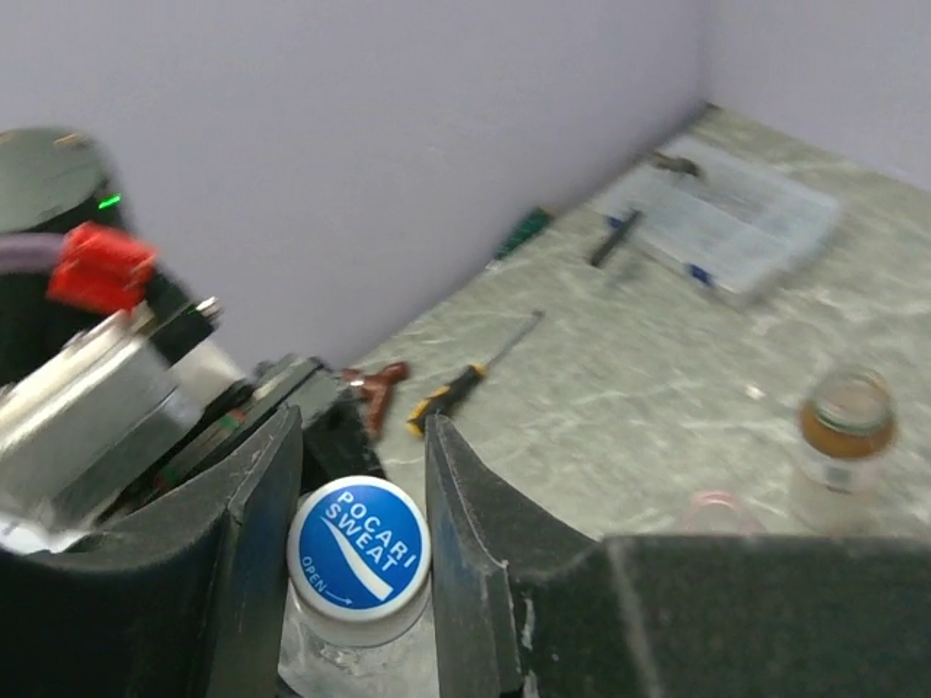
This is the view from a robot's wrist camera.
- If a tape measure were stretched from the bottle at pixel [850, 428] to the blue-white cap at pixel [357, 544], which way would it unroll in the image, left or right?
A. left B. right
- A.
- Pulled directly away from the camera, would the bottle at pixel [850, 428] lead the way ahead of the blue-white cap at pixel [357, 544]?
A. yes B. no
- A.
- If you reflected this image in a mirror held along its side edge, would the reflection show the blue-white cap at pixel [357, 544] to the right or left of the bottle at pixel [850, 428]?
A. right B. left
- A.
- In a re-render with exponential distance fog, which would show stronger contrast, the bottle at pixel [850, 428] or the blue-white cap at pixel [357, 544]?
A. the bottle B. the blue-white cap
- B.
